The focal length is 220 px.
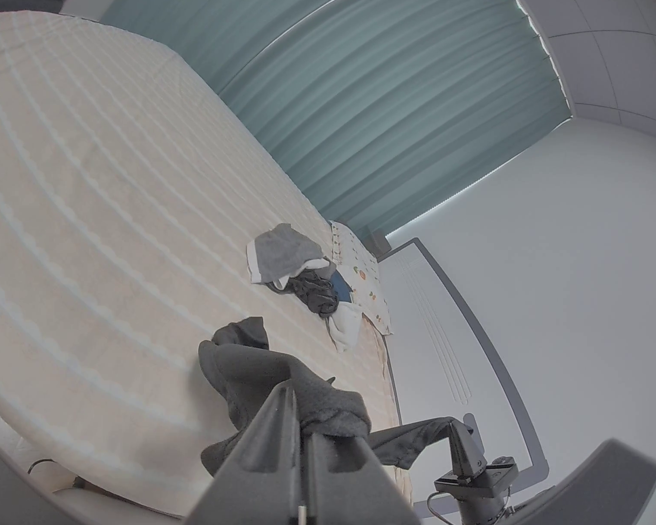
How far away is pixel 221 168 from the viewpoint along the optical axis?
0.636 meters

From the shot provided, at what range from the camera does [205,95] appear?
87.7cm

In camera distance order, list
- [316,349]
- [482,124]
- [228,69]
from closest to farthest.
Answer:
1. [316,349]
2. [228,69]
3. [482,124]

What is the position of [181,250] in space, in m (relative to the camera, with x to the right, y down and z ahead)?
(-0.265, -0.023, 0.356)

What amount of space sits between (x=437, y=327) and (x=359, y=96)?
1.524m

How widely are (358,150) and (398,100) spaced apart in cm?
46.7

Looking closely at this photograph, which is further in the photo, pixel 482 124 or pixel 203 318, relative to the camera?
pixel 482 124

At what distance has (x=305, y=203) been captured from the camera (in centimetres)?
130.8

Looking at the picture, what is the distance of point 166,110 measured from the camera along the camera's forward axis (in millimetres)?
510

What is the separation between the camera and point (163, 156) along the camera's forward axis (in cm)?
42.1

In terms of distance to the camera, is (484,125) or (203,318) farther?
(484,125)

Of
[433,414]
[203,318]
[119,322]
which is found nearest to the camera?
[119,322]

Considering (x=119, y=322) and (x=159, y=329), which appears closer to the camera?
(x=119, y=322)

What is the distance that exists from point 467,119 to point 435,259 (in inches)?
45.23

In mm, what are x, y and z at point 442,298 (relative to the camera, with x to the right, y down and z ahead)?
(574, 173, 1057)

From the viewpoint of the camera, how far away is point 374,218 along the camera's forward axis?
1869 millimetres

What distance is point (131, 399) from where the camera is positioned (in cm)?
17.0

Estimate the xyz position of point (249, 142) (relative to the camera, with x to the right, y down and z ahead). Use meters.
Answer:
(-0.399, -0.636, 1.045)

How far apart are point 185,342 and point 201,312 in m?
0.065

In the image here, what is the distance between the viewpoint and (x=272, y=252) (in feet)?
1.771

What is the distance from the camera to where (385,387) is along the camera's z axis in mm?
830

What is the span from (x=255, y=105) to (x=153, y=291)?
1.635 m

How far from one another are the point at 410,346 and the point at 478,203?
114.8 cm
